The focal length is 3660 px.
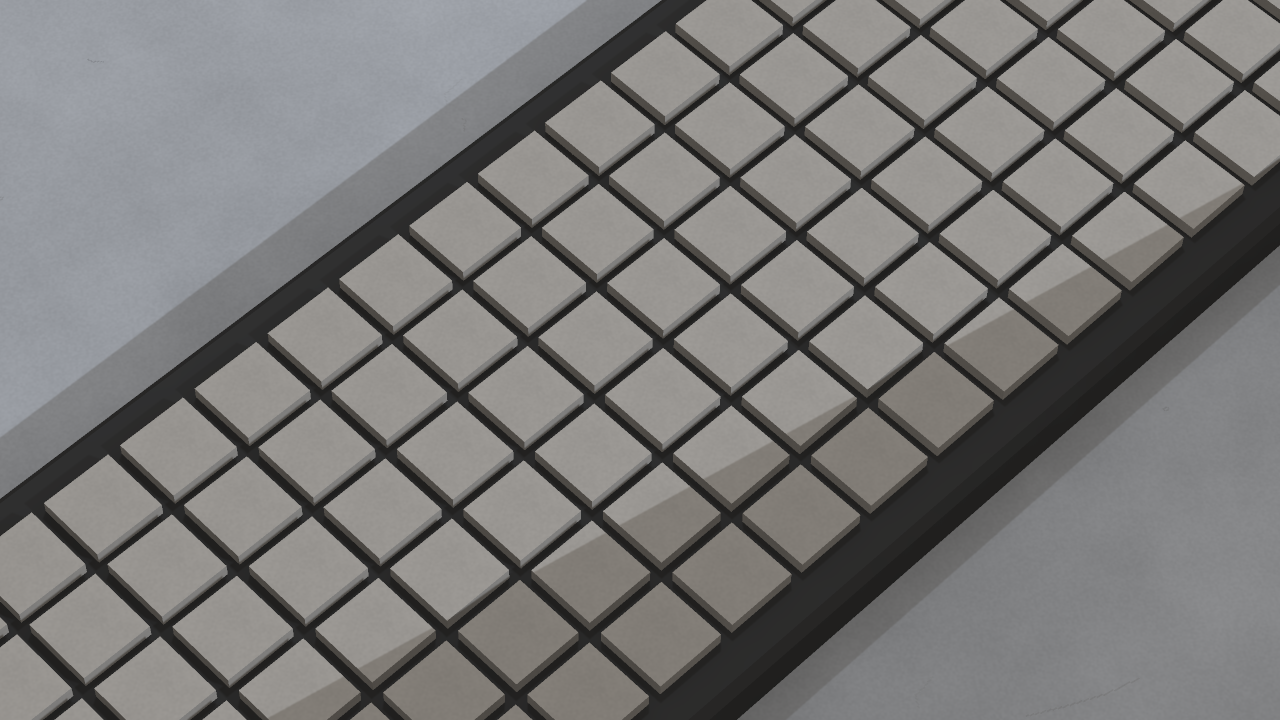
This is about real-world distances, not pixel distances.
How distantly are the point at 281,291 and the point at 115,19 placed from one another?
0.09 m

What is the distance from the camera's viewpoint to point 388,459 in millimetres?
714

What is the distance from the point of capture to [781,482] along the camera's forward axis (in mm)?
708

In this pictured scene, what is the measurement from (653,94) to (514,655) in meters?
0.14

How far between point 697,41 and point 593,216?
0.05 meters

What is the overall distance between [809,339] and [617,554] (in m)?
0.07

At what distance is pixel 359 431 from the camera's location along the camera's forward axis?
0.72 metres

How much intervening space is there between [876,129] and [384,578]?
5.69 inches

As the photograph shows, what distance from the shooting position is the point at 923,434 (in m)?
0.71

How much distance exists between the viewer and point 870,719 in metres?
0.70

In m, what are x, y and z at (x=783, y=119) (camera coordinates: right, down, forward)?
(0.030, -0.050, 0.762)

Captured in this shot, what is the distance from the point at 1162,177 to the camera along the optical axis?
0.75 m

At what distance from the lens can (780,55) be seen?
2.518 ft

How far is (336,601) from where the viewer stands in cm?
69.6

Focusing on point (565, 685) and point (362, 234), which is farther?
point (362, 234)

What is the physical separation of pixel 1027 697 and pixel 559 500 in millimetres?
97

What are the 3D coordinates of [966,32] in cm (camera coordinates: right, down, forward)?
(6.9, -6.9, 77.2)

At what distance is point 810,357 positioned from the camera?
72.9cm

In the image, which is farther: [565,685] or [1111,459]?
[1111,459]

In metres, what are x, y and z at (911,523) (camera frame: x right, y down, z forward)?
(0.052, 0.032, 0.707)
